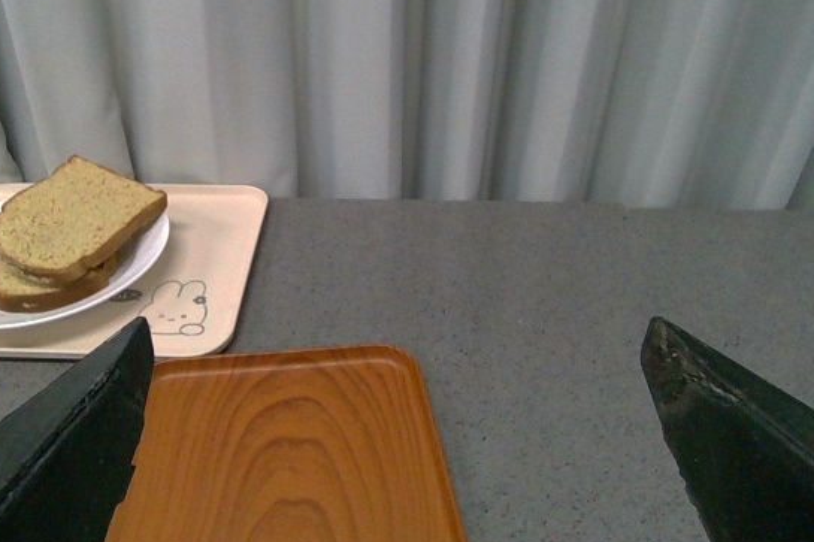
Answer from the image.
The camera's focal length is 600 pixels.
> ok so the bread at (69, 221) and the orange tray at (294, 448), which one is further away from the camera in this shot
The bread
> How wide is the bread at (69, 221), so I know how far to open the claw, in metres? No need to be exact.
0.13 m
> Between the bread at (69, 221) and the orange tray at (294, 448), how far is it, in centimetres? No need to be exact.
28 cm
